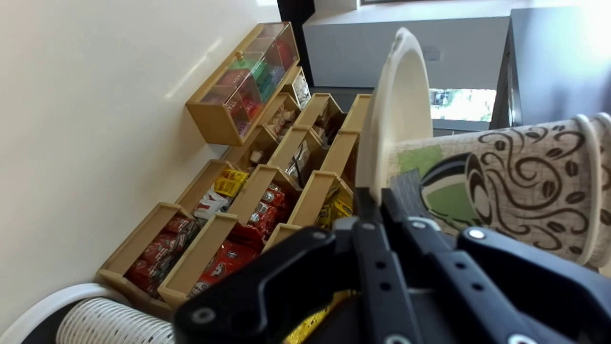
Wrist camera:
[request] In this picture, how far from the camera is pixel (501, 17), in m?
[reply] 2.299 m from the camera.
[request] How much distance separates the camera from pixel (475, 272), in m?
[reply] It's roughly 0.094 m from the lens.
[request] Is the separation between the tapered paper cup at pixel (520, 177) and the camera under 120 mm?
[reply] no
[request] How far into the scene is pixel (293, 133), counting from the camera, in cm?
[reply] Roughly 87.1 cm from the viewpoint.
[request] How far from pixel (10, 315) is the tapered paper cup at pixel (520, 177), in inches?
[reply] My estimate is 23.8 in.
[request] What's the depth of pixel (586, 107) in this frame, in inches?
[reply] That's 20.2 in.
